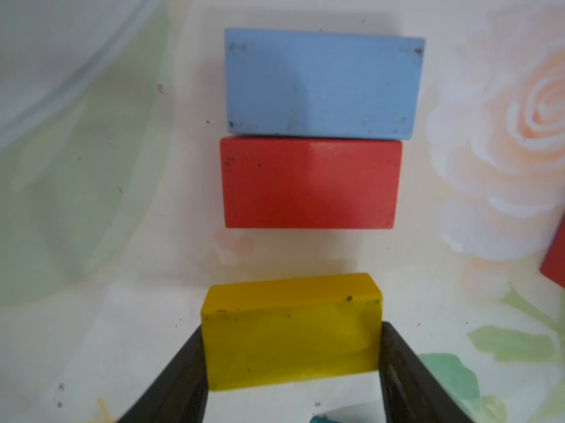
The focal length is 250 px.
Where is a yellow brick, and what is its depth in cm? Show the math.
Pixel: (299, 329)
Edges: (203, 339), (381, 322)
Span in pixels = √((381 − 203)² + (339 − 322)²) = 179 px
True span ≈ 6.1 cm
Distance from the camera = focal length × true span ÷ span in pixels = 250 × 6.1 ÷ 179 = 8.5 cm
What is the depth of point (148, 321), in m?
0.12
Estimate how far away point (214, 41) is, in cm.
8.8
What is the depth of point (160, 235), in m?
0.11
